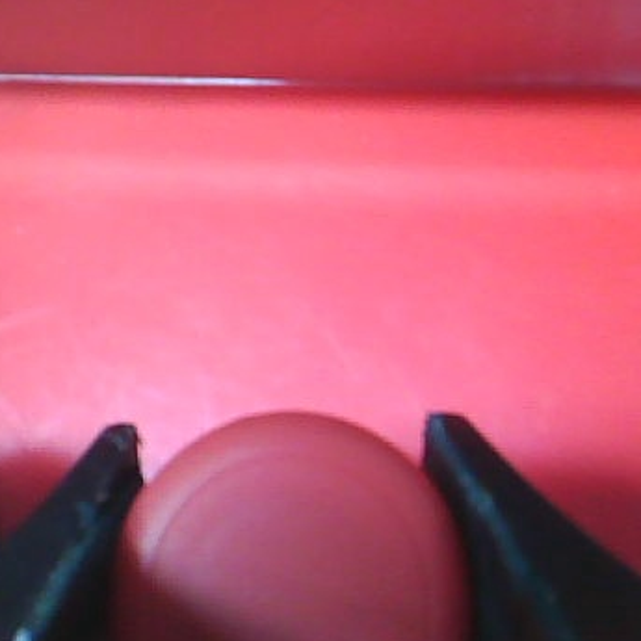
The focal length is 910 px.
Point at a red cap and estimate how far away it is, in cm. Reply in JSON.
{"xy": [290, 575], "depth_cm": 8.5}
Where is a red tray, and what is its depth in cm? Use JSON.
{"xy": [21, 209], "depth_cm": 19.6}
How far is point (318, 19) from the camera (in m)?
0.175
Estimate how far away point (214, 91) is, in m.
0.201
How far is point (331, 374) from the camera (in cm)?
17.7
